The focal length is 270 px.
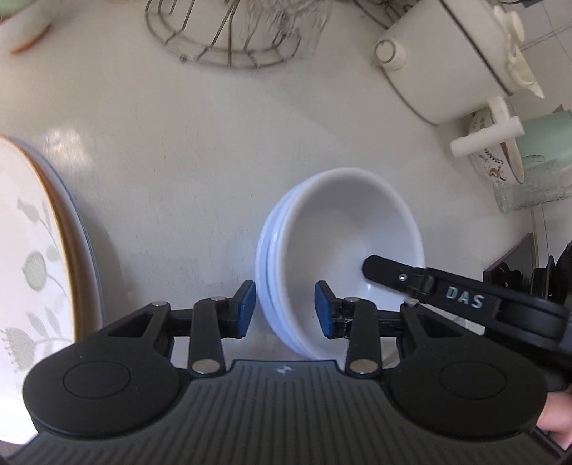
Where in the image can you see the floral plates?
(32, 250)

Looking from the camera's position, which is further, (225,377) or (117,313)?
(117,313)

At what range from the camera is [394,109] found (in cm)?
28.8

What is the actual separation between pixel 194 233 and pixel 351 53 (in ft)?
0.921

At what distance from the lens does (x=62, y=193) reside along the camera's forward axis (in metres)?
0.103

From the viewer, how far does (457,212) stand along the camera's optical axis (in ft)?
1.030

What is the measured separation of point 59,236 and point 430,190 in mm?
345

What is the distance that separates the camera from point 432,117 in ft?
0.989

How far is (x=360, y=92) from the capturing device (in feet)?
0.870

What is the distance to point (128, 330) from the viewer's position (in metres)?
0.074

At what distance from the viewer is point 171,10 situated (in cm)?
18.0

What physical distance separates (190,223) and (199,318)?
0.313ft

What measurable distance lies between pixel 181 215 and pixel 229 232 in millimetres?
34

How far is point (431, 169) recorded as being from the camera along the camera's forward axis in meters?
0.298

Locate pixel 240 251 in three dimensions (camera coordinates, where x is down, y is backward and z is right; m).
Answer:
(0.019, -0.179, -0.031)

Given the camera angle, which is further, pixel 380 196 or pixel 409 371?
pixel 380 196

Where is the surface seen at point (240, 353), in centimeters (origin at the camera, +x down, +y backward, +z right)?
(8.8, -16.5, -3.1)

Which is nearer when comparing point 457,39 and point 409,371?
point 409,371
